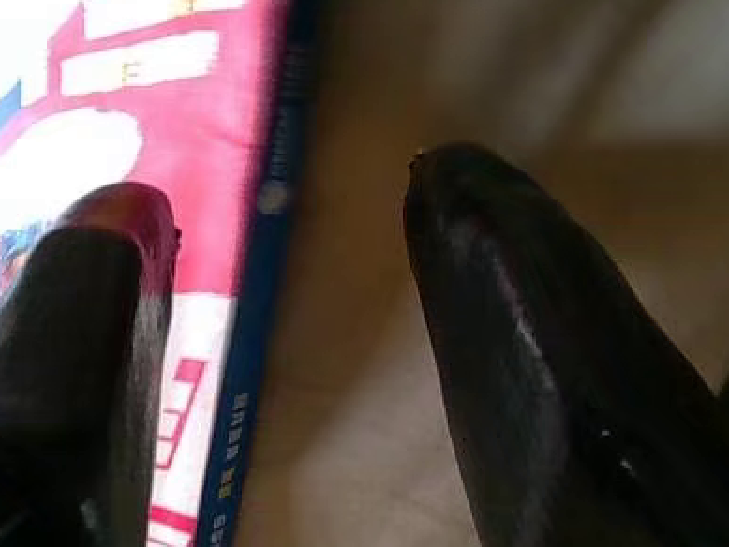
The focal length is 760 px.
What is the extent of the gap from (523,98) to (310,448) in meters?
0.07

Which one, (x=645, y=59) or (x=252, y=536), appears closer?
(x=645, y=59)

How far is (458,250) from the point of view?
82 mm

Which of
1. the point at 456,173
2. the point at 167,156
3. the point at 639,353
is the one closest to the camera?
the point at 639,353

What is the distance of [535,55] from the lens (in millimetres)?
98

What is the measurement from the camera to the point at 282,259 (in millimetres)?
111

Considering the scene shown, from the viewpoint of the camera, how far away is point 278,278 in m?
0.11

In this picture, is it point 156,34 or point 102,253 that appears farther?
point 156,34

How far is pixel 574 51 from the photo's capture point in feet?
0.32

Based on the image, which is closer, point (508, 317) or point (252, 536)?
point (508, 317)

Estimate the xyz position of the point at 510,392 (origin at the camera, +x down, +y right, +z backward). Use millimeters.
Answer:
(11, 13, -68)

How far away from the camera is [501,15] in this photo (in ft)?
0.32

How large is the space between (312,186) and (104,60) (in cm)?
4.2

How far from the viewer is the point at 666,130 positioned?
0.318 feet

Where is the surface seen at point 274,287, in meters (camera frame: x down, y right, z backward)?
(0.002, -0.014, -0.113)

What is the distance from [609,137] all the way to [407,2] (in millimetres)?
31

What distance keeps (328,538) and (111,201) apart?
0.08 metres

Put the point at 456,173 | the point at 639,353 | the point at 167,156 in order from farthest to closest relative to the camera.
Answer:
the point at 167,156 → the point at 456,173 → the point at 639,353

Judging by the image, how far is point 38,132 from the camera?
13.1 centimetres

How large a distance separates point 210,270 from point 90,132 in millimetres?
38

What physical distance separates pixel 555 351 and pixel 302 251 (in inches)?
2.20

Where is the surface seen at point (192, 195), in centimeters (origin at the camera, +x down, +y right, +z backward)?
(-1.2, -2.7, -11.3)

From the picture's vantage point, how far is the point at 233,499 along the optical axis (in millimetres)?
135
